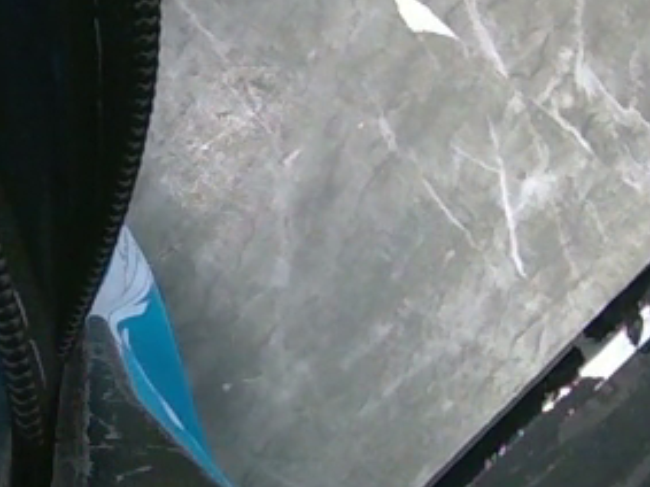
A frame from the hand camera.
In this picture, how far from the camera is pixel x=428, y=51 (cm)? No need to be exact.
Depth: 29 cm.
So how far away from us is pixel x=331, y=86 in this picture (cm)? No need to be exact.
Estimated at 29 cm.
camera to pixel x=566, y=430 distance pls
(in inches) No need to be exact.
Close to 14 in.
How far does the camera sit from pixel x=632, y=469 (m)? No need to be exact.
About 0.37 m.
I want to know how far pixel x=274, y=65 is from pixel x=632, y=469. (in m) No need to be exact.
Close to 0.19 m.
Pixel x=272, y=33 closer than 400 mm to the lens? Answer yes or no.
yes
